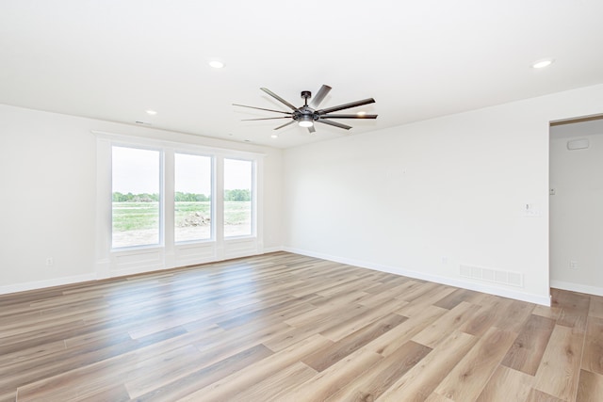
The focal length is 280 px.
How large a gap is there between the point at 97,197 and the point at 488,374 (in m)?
5.91

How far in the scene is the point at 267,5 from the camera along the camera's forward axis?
201 cm

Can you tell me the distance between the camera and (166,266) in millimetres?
5594

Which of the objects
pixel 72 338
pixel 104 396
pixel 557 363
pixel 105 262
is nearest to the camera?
pixel 104 396

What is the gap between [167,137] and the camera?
5648 millimetres

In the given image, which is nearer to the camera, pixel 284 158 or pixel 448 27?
pixel 448 27

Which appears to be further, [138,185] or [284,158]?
[284,158]

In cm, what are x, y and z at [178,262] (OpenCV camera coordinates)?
(-255, 127, 576)

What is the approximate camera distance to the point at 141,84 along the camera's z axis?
3.38 metres

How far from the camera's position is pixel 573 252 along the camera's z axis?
4367 mm

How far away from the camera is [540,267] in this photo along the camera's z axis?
12.3 ft

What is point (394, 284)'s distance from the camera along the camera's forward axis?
180 inches

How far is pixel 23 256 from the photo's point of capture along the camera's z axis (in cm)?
426

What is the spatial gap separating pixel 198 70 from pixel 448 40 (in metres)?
2.48

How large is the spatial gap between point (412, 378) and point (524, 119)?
378cm

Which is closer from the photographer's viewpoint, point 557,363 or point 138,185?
point 557,363

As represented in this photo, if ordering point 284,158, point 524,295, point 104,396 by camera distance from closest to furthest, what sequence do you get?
point 104,396
point 524,295
point 284,158

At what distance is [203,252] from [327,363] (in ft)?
14.6

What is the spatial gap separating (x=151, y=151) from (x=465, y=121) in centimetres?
572

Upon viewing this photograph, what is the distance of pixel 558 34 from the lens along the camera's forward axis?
2342 millimetres

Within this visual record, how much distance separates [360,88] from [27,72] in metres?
3.76

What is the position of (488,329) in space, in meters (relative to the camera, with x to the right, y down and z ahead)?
(2.01, 1.39, 2.99)

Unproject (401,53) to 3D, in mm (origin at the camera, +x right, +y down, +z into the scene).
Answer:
(963, -1420, 2670)
